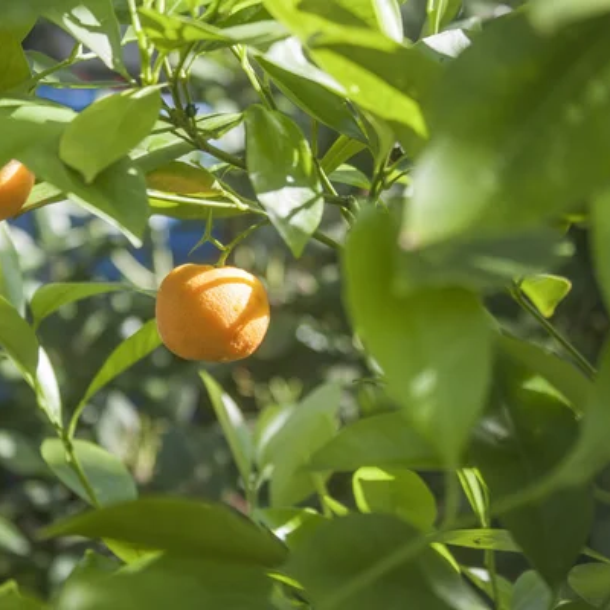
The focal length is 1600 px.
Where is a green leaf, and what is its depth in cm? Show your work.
Location: (420, 339)
Edges: (356, 223), (468, 433)
Size in pixels = √((468 − 356)² + (433 − 223)²) = 238 px
Actual size ≈ 6.4 cm
Depth = focal length × actual size / size in pixels = 1600 × 6.4 / 238 = 43.0 cm
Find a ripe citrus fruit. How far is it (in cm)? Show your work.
Location: (212, 313)
Edges: (156, 305), (269, 319)
Size in pixels = √((269 − 156)² + (319 − 305)²) = 114 px
Actual size ≈ 4.7 cm
Depth = focal length × actual size / size in pixels = 1600 × 4.7 / 114 = 66.0 cm
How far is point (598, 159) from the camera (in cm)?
40.2
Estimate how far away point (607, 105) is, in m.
0.409
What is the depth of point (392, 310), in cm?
43.6
